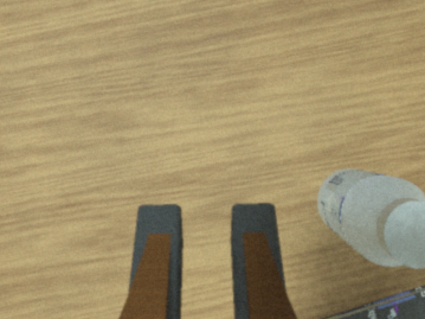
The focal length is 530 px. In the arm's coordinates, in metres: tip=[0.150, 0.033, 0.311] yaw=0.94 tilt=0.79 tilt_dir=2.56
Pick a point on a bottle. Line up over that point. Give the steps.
Bottle: at (384, 219)
Going straight down, the gripper lands at: (220, 170)
Offset right in the image ≈ 0.077 m
Offset up in the image ≈ -0.016 m
Image right, in the arm's axes = (cos(yaw), sin(yaw)) = (cos(0.94), sin(0.94)) = (0.590, 0.808)
Image up, in the arm's axes = (-sin(yaw), cos(yaw)) = (-0.808, 0.590)
Move = offset right × image right + offset up × image up = 0.077 × (0.590, 0.808) + (-0.016) × (-0.808, 0.590) = (0.058, 0.053) m
Goal = tip + move = (0.150, 0.033) + (0.058, 0.053) = (0.208, 0.086) m
Distance to move = √(0.058² + 0.053²) = 0.079 m
Lined up already (within 0.02 m)? 0.079 ≥ 0.02, so no
